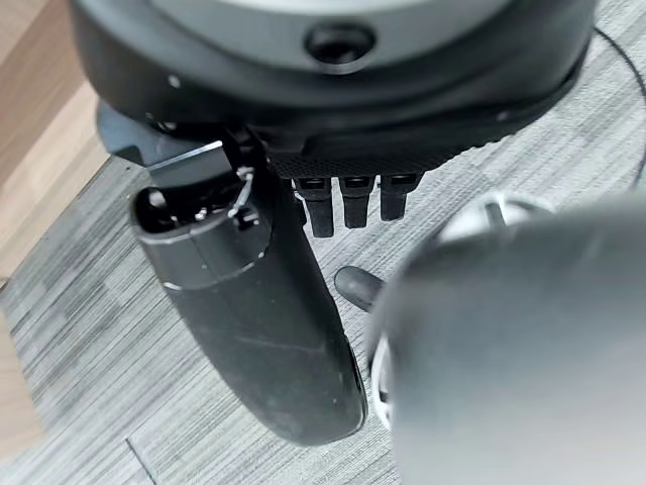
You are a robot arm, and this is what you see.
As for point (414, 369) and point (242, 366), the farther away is point (414, 369).
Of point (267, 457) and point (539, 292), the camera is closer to point (539, 292).
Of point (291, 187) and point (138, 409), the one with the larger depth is point (138, 409).
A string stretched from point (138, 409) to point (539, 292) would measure eighty-three centimetres.
